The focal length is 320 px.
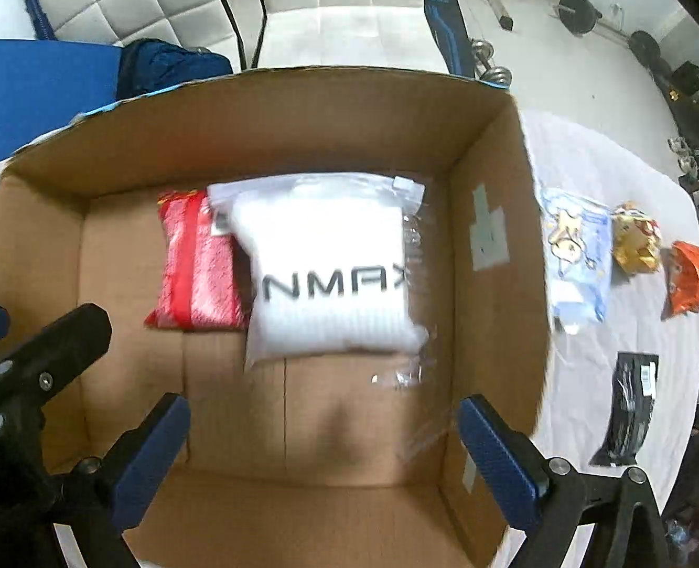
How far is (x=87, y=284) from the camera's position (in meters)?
0.215

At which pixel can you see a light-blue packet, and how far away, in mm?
[577, 256], 229 mm

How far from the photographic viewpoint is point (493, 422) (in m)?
0.082

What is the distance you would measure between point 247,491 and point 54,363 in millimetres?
190

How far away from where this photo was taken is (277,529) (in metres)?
0.155

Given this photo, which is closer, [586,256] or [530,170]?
[530,170]

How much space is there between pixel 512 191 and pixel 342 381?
6.39 inches

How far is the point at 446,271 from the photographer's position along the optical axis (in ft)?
0.729

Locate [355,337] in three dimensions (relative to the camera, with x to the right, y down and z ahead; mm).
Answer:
(3, 28, 170)

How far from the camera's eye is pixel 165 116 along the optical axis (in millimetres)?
135

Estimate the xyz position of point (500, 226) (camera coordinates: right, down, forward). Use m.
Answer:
(0.080, -0.031, 0.156)

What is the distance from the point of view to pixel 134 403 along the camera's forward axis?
0.688 feet

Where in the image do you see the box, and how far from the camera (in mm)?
(273, 119), 156 mm

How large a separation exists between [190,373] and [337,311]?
136 millimetres

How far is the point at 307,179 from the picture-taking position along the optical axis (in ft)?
0.599

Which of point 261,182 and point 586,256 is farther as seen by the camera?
point 586,256

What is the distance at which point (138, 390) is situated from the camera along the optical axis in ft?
0.692

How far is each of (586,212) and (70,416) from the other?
50.0cm

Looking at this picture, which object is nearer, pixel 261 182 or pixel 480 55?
pixel 261 182
